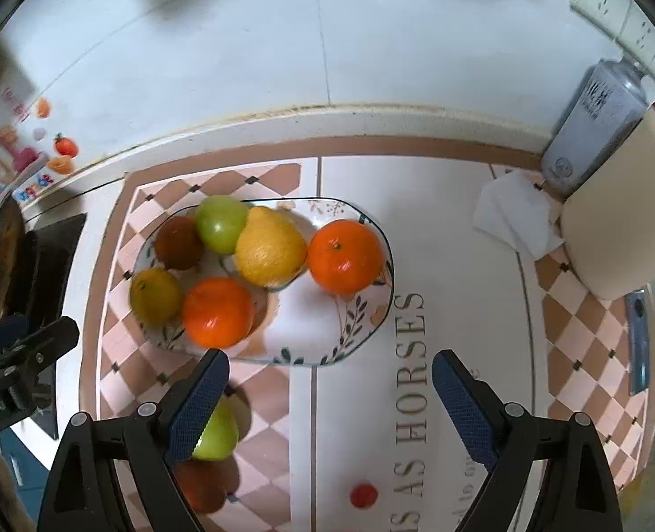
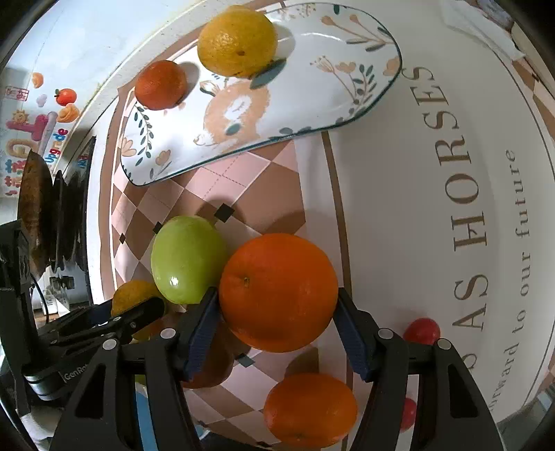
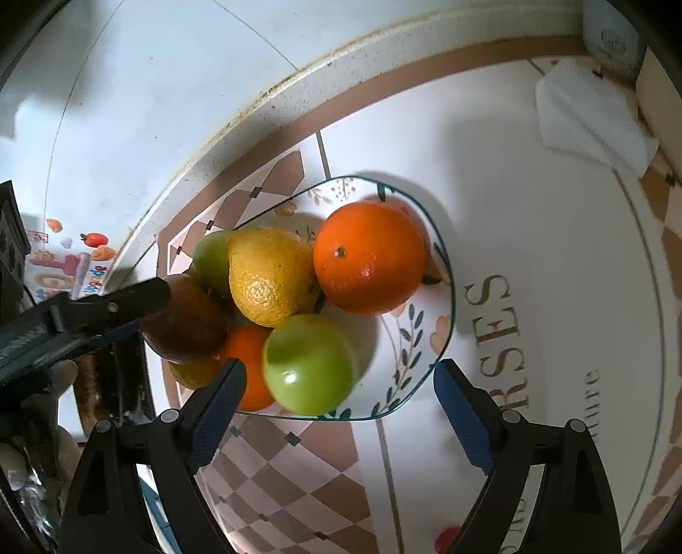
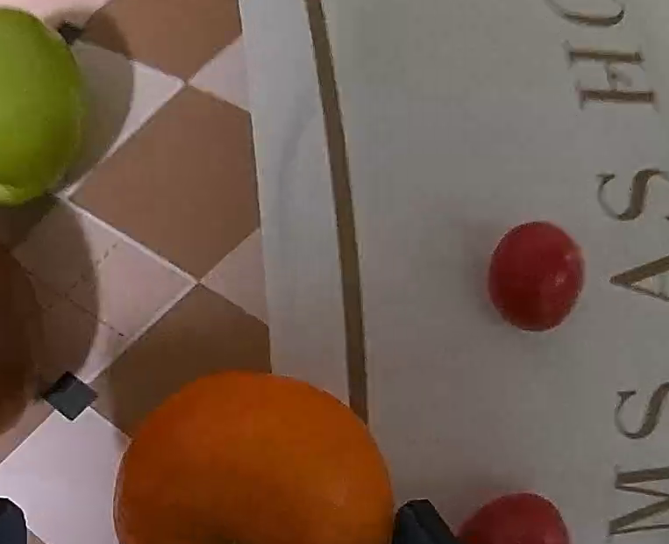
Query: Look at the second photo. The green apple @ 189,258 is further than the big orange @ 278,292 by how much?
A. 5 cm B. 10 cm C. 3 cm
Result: C
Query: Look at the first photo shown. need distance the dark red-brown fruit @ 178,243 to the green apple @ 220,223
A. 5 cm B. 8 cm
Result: A
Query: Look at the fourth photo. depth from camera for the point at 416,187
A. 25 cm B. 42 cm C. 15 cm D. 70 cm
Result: C
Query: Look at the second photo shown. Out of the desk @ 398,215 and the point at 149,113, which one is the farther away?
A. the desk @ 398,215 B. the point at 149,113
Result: B
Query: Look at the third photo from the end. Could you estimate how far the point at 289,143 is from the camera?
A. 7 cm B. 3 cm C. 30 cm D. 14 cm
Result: D
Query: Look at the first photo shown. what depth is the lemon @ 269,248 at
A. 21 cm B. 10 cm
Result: A
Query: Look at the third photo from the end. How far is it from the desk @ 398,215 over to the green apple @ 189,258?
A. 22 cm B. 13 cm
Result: B
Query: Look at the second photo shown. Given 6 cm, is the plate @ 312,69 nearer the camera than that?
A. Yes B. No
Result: B
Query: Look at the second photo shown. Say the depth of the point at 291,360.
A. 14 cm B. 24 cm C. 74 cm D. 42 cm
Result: A
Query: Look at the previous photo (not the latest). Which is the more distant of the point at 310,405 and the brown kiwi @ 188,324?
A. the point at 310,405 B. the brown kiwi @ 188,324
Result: B
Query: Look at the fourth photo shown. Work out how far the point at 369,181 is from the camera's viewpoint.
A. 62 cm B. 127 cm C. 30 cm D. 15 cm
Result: D
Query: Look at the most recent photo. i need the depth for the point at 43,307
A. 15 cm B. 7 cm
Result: A
